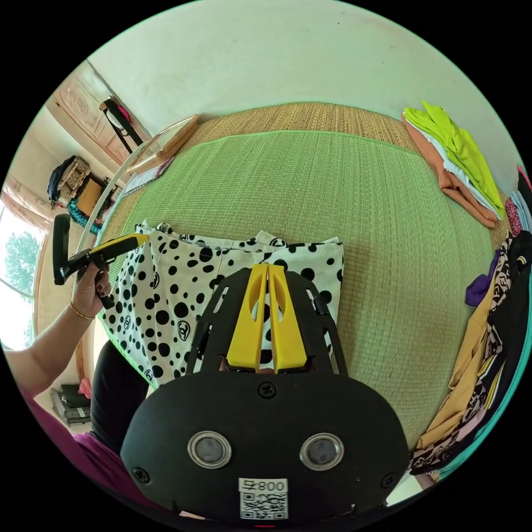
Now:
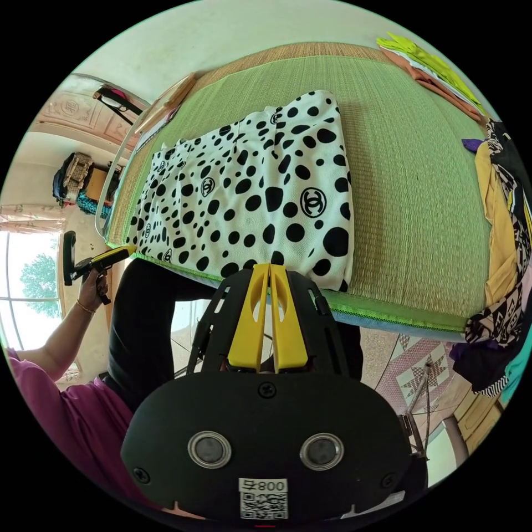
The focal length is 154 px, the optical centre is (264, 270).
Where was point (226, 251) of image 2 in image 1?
hidden
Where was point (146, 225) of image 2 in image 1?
[124, 315]
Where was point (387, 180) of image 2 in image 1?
[361, 365]
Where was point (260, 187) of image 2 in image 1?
hidden
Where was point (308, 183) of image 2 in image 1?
hidden
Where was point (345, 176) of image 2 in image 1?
hidden
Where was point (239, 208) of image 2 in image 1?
hidden
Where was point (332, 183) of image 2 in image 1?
hidden
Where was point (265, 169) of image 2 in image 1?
hidden
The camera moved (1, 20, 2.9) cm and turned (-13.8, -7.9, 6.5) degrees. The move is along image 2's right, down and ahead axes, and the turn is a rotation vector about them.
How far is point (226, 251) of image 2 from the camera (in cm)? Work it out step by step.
In image 1: hidden, so can't triangulate
Estimated depth ≈ 22.9 cm
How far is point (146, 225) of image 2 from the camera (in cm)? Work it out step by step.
In image 1: (124, 315)
Lens distortion: too large to triangulate
Estimated depth ≈ 34.1 cm
